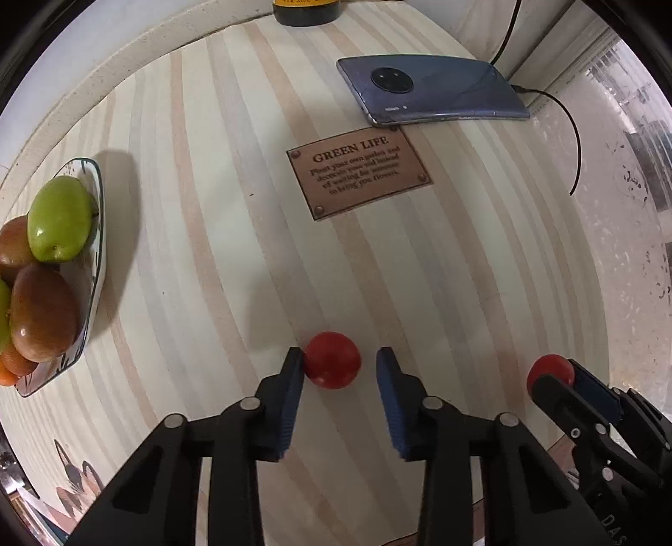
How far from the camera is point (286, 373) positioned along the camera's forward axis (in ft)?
0.313

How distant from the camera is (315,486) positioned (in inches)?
4.56

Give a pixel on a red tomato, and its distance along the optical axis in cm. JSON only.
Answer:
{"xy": [333, 359], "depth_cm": 10.8}

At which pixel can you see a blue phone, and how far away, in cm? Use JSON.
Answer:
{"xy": [430, 89], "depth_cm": 14.2}

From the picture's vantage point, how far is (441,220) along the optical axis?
0.451 feet

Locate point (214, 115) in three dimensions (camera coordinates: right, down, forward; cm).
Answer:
(-8.3, -10.9, 14.1)

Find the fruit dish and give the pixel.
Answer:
(93, 269)

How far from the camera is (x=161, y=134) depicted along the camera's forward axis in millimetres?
138

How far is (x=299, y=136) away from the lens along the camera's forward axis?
0.460ft

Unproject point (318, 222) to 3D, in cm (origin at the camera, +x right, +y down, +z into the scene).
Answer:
(-0.9, -2.6, 13.4)

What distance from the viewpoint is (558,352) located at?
132 millimetres

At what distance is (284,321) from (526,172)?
19.9 centimetres

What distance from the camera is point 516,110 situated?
0.149 metres

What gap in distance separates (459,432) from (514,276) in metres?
0.118

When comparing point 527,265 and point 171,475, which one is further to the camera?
point 527,265

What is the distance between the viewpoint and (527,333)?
132 millimetres

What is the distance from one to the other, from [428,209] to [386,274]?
4.5 centimetres

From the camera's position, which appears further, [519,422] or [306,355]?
[306,355]

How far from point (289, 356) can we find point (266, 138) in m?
0.124

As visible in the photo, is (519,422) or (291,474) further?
(291,474)
